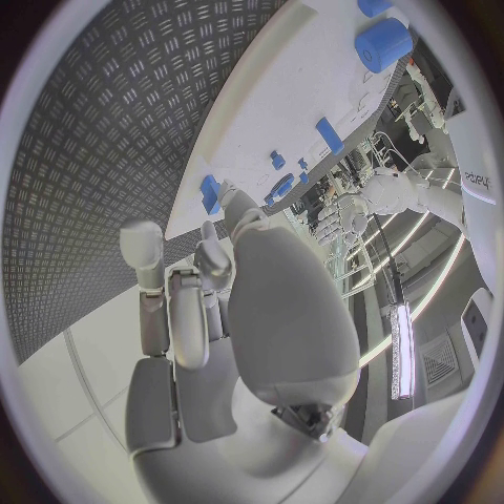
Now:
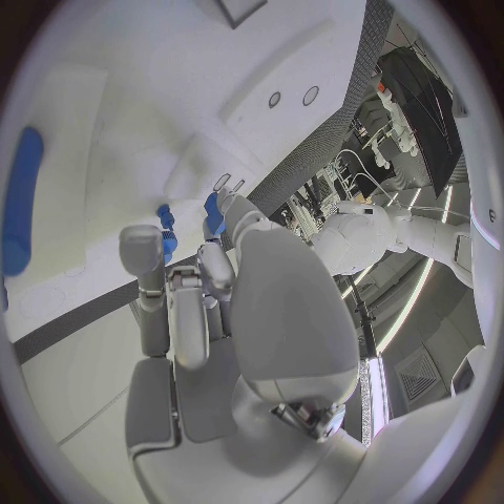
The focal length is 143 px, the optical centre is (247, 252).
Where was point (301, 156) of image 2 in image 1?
[351, 137]
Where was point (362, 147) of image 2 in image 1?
[395, 119]
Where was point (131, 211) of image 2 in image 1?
[297, 156]
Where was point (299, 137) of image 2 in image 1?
[354, 128]
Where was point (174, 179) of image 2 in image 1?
[315, 146]
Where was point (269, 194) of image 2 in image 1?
[327, 162]
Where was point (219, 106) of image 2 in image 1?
[337, 122]
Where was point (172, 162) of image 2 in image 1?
[317, 139]
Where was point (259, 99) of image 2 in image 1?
[349, 119]
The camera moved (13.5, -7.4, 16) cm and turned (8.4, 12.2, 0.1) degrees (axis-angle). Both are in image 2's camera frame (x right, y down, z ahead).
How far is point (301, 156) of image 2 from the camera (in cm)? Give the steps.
Match in image 1: (351, 137)
Lens distortion: too large to triangulate
Estimated depth ≈ 27.7 cm
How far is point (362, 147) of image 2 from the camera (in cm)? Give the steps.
Match in image 1: (395, 119)
Lens distortion: too large to triangulate
Estimated depth ≈ 197.5 cm
